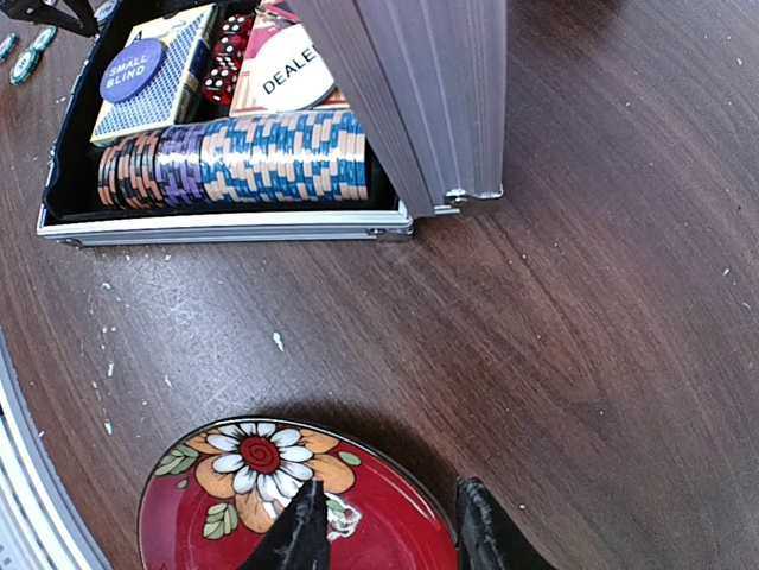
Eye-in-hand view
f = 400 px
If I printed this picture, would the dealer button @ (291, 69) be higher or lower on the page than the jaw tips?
higher
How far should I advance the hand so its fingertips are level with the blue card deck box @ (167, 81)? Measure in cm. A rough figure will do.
about 14 centimetres
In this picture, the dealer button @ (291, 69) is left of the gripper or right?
left
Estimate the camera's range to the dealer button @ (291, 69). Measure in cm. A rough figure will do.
about 16 centimetres
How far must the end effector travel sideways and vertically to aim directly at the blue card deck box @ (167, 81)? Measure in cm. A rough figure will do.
left: 12 centimetres, then up: 12 centimetres
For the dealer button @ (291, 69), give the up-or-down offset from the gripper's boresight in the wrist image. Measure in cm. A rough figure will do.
up: 11 centimetres
